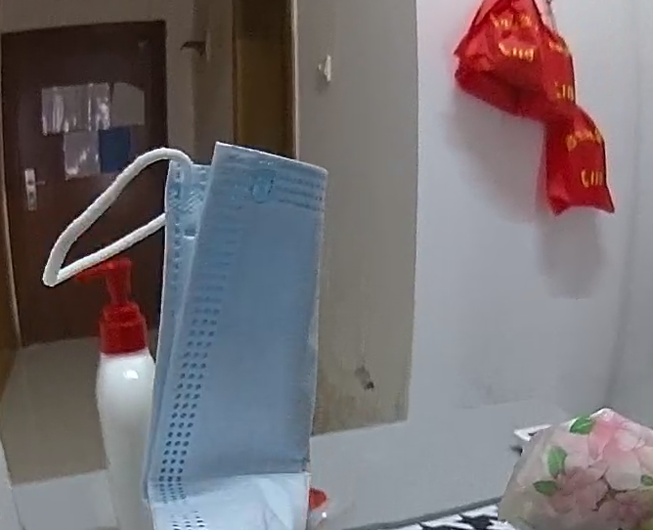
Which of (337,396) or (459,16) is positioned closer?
(459,16)

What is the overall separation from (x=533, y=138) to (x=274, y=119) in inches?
59.88

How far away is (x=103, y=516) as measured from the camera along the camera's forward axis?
1.314 feet

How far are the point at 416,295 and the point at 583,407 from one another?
0.73m

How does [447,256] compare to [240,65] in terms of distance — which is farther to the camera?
[240,65]

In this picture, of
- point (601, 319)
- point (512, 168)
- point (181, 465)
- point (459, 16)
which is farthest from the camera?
point (601, 319)

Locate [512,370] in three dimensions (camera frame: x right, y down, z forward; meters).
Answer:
(0.514, 0.268, 1.586)

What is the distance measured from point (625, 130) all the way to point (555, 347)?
69.9cm

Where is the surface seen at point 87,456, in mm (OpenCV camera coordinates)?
(-889, 681, 2025)

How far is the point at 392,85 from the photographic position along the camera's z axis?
1.48m

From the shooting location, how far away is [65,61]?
3381 millimetres

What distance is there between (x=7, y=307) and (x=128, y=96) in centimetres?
149.3

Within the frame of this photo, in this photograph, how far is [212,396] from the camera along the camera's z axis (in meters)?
0.12

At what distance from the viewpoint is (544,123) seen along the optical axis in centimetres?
150.1

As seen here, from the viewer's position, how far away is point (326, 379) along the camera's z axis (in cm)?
195.8

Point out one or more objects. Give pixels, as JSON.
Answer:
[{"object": "blue mask", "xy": [235, 360]}]

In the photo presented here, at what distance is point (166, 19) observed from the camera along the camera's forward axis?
3.58m

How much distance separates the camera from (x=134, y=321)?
328 millimetres
